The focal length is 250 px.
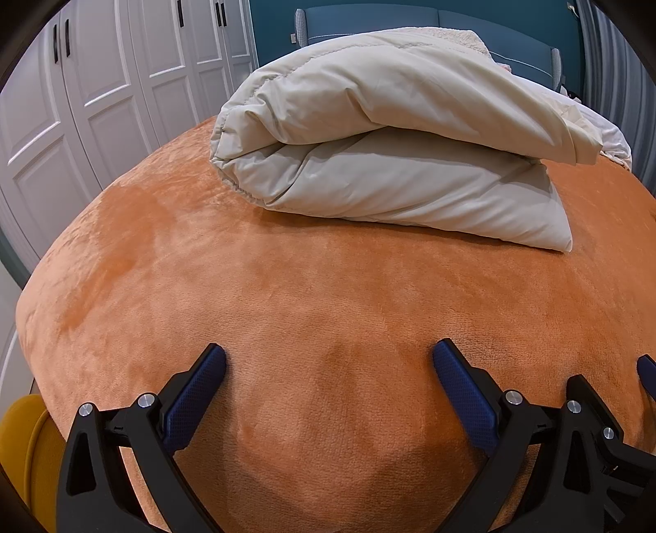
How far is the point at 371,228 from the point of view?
15.4 cm

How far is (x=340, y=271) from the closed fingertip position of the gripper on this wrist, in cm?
3.8

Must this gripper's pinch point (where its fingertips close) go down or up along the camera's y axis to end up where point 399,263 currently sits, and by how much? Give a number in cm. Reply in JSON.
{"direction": "up", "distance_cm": 4.1}

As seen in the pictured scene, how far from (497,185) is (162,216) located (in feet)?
0.869

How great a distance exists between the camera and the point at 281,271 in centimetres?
13.7

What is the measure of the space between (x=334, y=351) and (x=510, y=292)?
97mm

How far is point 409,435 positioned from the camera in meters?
0.076

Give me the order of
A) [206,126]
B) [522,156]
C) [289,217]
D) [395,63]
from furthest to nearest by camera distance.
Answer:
[206,126]
[289,217]
[522,156]
[395,63]

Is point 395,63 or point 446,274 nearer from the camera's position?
point 395,63

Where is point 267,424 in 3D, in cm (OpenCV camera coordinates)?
(-2.4, 5.7, 8.4)

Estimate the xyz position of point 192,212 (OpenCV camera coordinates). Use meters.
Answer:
(-0.121, -0.056, 0.194)

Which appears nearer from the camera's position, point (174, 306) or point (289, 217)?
point (174, 306)

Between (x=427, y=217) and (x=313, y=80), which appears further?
(x=427, y=217)

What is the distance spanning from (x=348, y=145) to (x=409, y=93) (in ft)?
0.150

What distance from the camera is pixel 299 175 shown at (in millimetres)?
127

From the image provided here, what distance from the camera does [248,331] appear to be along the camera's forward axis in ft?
0.371

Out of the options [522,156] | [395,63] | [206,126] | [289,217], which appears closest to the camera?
[395,63]

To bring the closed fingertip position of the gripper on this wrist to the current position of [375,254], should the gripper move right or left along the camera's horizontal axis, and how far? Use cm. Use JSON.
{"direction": "right", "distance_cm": 2.5}

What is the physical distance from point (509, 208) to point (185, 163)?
0.375m

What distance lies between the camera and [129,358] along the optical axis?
10.2 centimetres

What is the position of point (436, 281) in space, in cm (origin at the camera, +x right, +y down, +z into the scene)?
(5.3, 0.3, 12.1)

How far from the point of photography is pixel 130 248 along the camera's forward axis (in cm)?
17.1

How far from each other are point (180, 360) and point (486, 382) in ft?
0.426

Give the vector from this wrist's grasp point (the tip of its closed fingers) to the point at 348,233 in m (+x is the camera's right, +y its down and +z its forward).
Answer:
(0.011, -0.060, 0.022)

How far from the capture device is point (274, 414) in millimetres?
86

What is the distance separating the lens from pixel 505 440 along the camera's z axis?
0.044 metres

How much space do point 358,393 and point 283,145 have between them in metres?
0.126
